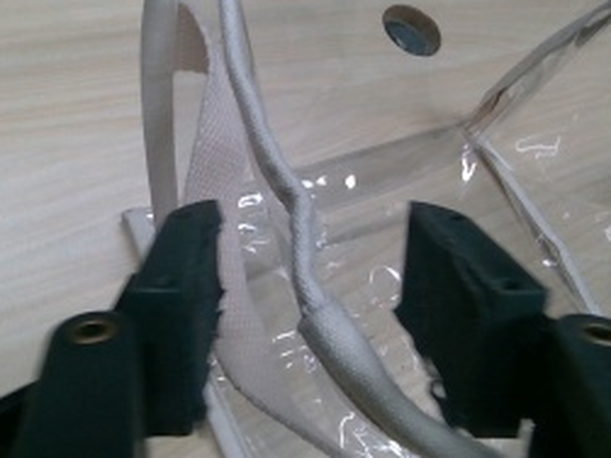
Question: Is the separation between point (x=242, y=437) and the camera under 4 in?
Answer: no

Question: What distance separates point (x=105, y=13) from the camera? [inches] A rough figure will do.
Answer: 12 in

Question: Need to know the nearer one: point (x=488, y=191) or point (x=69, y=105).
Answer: point (x=69, y=105)

